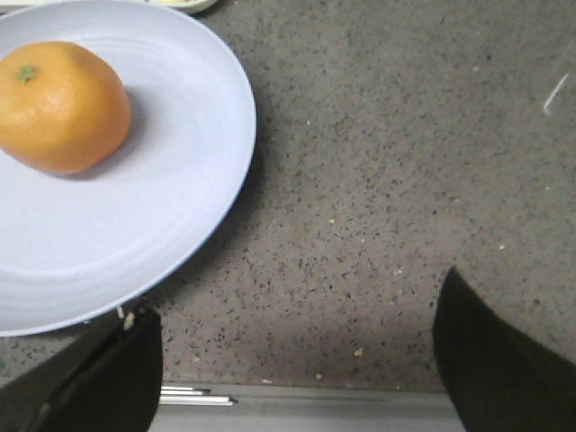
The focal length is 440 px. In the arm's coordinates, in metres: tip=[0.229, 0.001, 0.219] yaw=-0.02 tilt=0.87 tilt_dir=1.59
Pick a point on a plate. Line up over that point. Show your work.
Plate: pixel (91, 238)
Going straight down, the gripper lands at: (307, 384)
Error right in the picture ≈ -0.119 m
Error up in the picture ≈ 0.079 m
Picture right, in the arm's axes = (cos(yaw), sin(yaw)) = (cos(-0.02), sin(-0.02)) = (1.000, -0.020)
Picture up, in the arm's axes = (-sin(yaw), cos(yaw)) = (0.020, 1.000)
Move = error right × picture right + error up × picture up = -0.119 × (1.000, -0.020) + 0.079 × (0.020, 1.000) = (-0.117, 0.081) m
New position = tip + move = (0.229, 0.001) + (-0.117, 0.081) = (0.112, 0.082) m
Distance to move = √((-0.117)² + 0.081²) = 0.142 m
Already lined up (within 0.02 m)? 0.142 ≥ 0.02, so no
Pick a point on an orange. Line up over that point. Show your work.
Orange: pixel (65, 103)
Going straight down, the gripper lands at: (307, 384)
Error right in the picture ≈ -0.117 m
Error up in the picture ≈ 0.128 m
Picture right, in the arm's axes = (cos(yaw), sin(yaw)) = (cos(-0.02), sin(-0.02)) = (1.000, -0.020)
Picture up, in the arm's axes = (-sin(yaw), cos(yaw)) = (0.020, 1.000)
Move = error right × picture right + error up × picture up = -0.117 × (1.000, -0.020) + 0.128 × (0.020, 1.000) = (-0.114, 0.130) m
New position = tip + move = (0.229, 0.001) + (-0.114, 0.130) = (0.115, 0.131) m
Distance to move = √((-0.114)² + 0.130²) = 0.173 m
Already lined up (within 0.02 m)? 0.173 ≥ 0.02, so no
